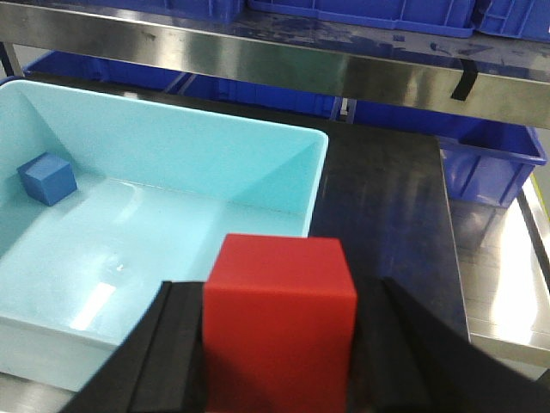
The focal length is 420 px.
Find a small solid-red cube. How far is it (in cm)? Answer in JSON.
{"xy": [281, 297], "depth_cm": 8.8}
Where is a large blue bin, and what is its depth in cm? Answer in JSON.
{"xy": [173, 178], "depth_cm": 45.0}
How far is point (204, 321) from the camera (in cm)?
8.9
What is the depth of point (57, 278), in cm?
36.4
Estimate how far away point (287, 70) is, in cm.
55.0
